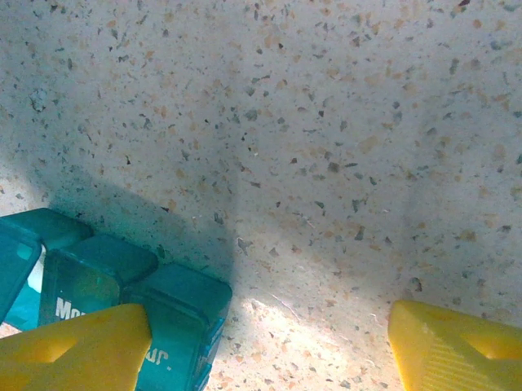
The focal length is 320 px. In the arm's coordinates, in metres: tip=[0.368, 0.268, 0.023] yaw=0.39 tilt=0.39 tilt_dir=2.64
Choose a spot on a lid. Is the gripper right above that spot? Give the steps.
Lid: pixel (20, 244)
Where the gripper would land: (276, 297)
Offset right in the image: about -0.081 m
Offset up in the image: about 0.019 m
Image right, in the arm's axes = (cos(yaw), sin(yaw)) = (cos(0.39), sin(0.39)) = (0.925, 0.380)
Image up, in the arm's axes = (-sin(yaw), cos(yaw)) = (-0.380, 0.925)
Move = offset right * image right + offset up * image up = -0.081 * (0.925, 0.380) + 0.019 * (-0.380, 0.925) = (-0.082, -0.013) m
Goal = tip + move = (0.368, 0.268) + (-0.082, -0.013) = (0.286, 0.255) m
Length of the move = sqrt((-0.082)^2 + (-0.013)^2) = 0.083 m
Lined up (within 0.02 m)? 0.083 >= 0.02, so no
